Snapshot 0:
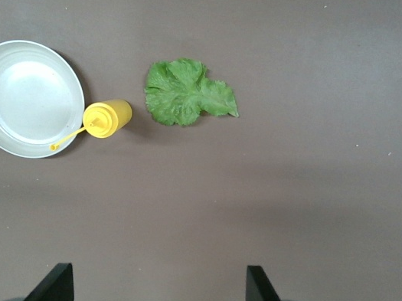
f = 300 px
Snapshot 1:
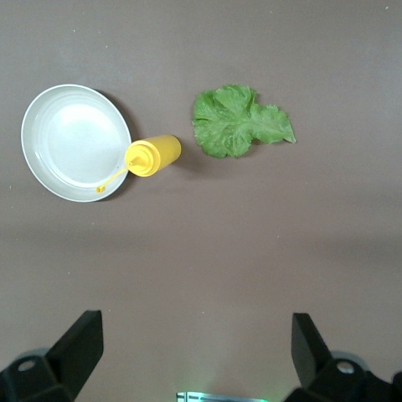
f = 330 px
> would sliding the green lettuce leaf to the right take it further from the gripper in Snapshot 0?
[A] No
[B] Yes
B
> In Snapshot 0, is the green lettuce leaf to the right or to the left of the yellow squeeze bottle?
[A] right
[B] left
A
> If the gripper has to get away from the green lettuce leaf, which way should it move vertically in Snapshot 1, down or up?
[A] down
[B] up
A
